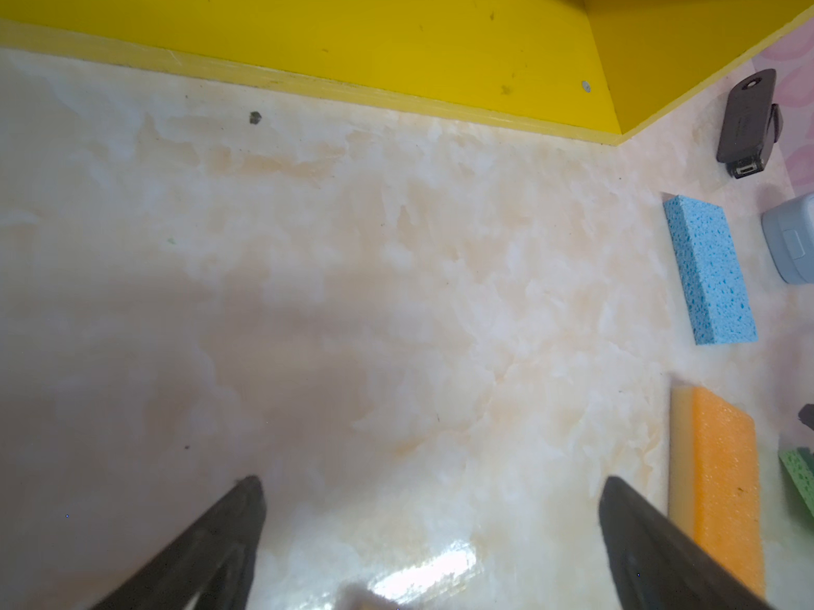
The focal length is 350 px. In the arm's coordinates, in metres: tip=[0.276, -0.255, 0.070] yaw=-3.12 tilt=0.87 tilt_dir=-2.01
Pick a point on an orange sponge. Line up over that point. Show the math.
Orange sponge: pixel (714, 502)
Going straight down, the gripper lands at: (355, 466)
Offset right in the picture ≈ 0.226 m
Offset up in the picture ≈ -0.034 m
Picture right, in the arm's axes = (cos(yaw), sin(yaw)) = (cos(-3.12), sin(-3.12)) = (-1.000, -0.022)
Picture up, in the arm's axes = (-sin(yaw), cos(yaw)) = (0.022, -1.000)
Move = offset right × picture right + offset up × picture up = 0.226 × (-1.000, -0.022) + (-0.034) × (0.022, -1.000) = (-0.227, 0.029) m
Target = tip + move = (0.276, -0.255) + (-0.227, 0.029) = (0.049, -0.226) m
Distance to move = √((-0.227)² + 0.029²) = 0.229 m
Lined up before the move (within 0.02 m)? 0.229 ≥ 0.02, so no
